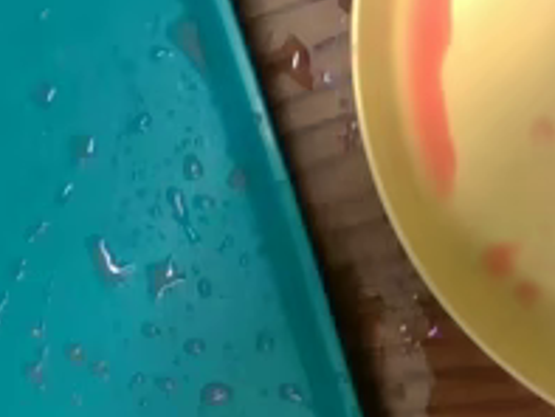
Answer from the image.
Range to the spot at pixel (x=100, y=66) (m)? Approx. 0.241 m
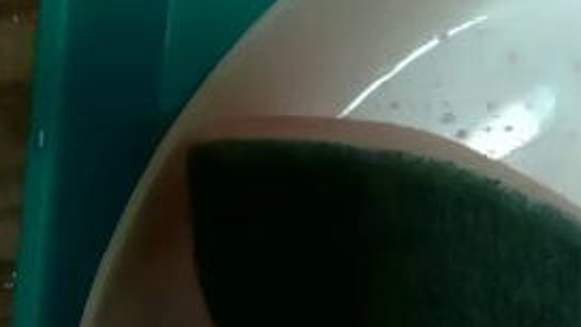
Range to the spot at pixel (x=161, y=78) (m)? Approx. 0.114 m
